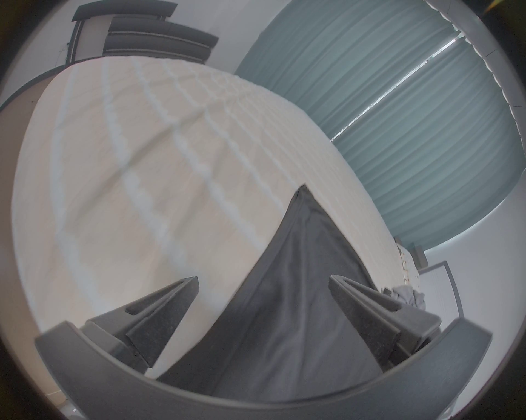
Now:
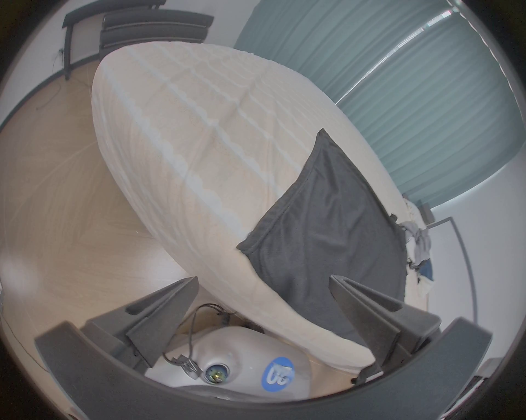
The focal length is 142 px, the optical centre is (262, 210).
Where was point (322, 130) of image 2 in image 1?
[303, 186]
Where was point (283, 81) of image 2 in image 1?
[264, 111]
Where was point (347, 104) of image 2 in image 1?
[344, 140]
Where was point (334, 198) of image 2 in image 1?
[288, 338]
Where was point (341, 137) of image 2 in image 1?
[331, 189]
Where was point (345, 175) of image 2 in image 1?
[326, 268]
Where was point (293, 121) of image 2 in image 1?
[250, 178]
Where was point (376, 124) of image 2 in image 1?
[373, 162]
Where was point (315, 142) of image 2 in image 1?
[282, 218]
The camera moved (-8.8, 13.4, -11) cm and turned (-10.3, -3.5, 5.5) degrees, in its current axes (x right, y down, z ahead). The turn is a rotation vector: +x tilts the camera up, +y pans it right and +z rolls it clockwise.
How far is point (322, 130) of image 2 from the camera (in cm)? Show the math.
Match in image 1: (303, 186)
Lens distortion: too large to triangulate
Depth by eye: about 37.1 cm
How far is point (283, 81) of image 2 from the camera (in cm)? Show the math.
Match in image 1: (264, 111)
Lens distortion: too large to triangulate
Depth by eye: about 44.7 cm
